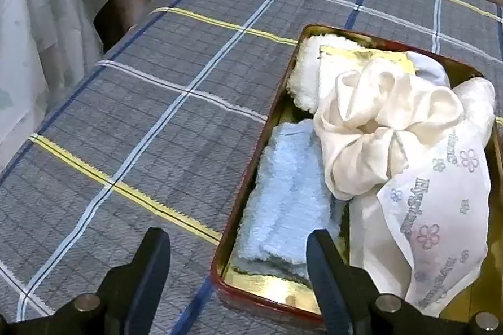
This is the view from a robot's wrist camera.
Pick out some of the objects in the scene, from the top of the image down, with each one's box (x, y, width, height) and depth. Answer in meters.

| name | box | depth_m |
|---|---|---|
| white fluffy cloth | [287, 34, 76, 80] | 0.259 |
| white fluffy cloth | [314, 58, 149, 142] | 0.175 |
| light blue towel | [231, 118, 112, 164] | 0.202 |
| white printed hygiene packet | [378, 121, 113, 195] | 0.153 |

